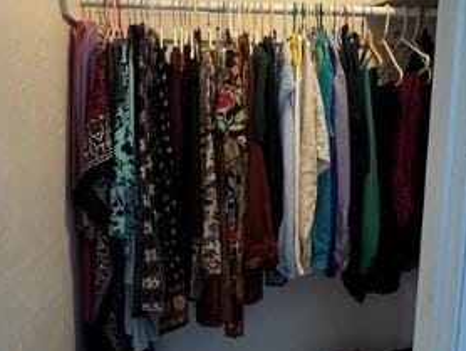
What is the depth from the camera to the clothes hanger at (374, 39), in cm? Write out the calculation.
Edges: (372, 17), (375, 67)
Real span parallel to the image plane ≈ 17.7 cm
Span in the image = √((375 − 372)² + (67 − 17)²) = 50 px
Focal length ≈ 550 px
Distance = focal length × real span ÷ span in the image = 550 × 17.7 ÷ 50 = 194.7 cm
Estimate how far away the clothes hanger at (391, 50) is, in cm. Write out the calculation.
Edges: (385, 7), (396, 82)
Real span parallel to the image plane ≈ 26.6 cm
Span in the image = √((396 − 385)² + (82 − 7)²) = 76 px
Distance = focal length × real span ÷ span in the image = 550 × 26.6 ÷ 76 = 192.5 cm
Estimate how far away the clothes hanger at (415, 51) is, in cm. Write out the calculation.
Edges: (417, 12), (417, 72)
Real span parallel to the image plane ≈ 20.4 cm
Span in the image = 72 − 12 = 60 px
Distance = focal length × real span ÷ span in the image = 550 × 20.4 ÷ 60 = 187.0 cm
